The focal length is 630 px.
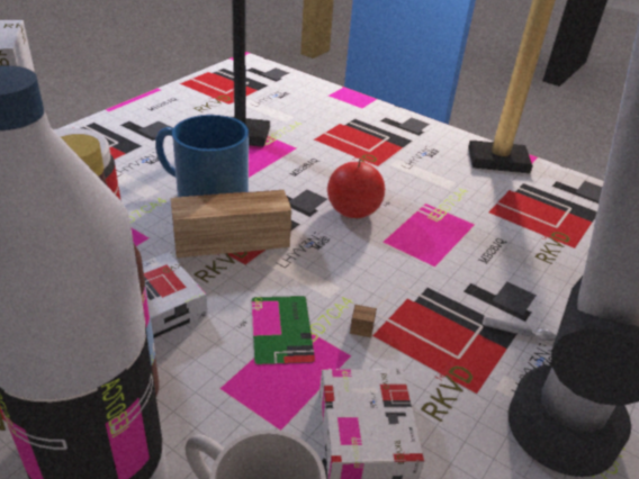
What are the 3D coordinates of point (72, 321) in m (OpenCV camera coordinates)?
(-0.118, 0.039, 0.297)

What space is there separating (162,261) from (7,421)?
10.59 inches

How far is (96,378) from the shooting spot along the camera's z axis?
327mm

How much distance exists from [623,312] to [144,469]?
32.5 cm

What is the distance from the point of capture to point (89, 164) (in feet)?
1.227

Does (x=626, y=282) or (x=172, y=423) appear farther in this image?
(x=172, y=423)

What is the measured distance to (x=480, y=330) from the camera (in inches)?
23.76

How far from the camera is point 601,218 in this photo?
392 millimetres

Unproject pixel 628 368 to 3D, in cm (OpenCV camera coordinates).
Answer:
(20.2, 8.4, 41.1)

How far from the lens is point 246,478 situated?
432 mm

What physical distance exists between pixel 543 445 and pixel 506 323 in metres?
0.145

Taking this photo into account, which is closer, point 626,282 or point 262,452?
point 626,282

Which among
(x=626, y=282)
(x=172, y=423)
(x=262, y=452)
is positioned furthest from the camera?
(x=172, y=423)

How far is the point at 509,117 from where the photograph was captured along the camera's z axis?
811mm

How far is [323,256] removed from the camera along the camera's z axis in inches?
26.55

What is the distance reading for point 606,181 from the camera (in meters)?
0.380

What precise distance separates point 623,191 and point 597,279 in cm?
6.6

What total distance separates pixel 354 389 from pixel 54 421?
238 millimetres

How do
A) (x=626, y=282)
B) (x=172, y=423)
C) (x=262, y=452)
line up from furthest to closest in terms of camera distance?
(x=172, y=423), (x=262, y=452), (x=626, y=282)

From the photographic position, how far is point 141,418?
376mm

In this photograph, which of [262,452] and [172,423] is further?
[172,423]

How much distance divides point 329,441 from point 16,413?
0.723 ft

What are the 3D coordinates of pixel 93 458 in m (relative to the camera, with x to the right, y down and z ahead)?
(-0.131, 0.127, 0.362)
